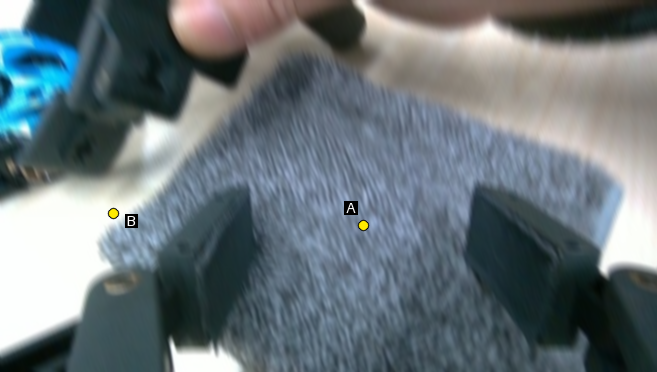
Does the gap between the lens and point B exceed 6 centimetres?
Yes.
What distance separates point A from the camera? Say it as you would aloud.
Ten centimetres.
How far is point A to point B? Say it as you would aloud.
Ten centimetres.
